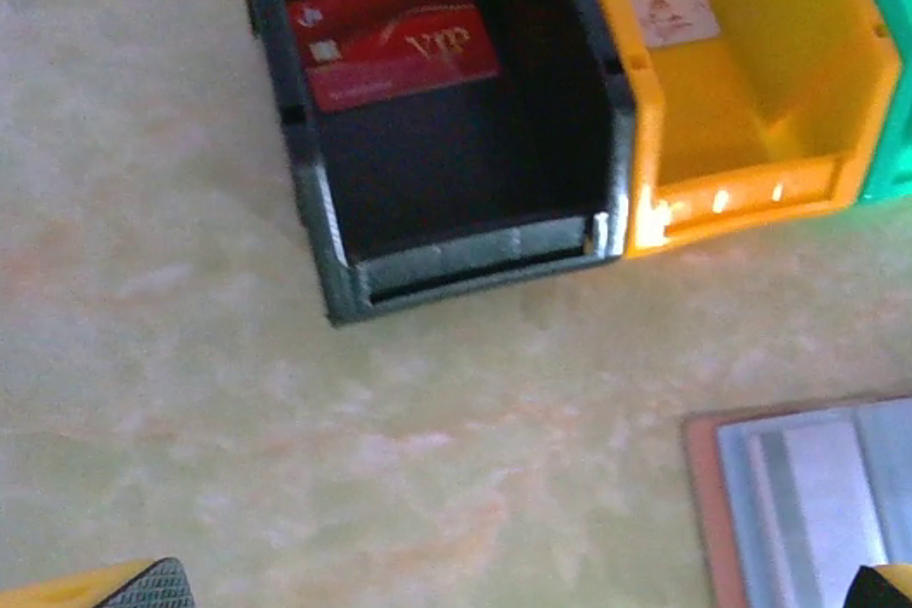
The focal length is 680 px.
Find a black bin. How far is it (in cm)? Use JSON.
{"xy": [435, 194], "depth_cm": 29.4}
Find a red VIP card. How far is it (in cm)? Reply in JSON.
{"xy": [374, 44], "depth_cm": 30.2}
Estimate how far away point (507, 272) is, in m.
0.265
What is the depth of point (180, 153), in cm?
27.9
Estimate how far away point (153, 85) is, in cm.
28.3
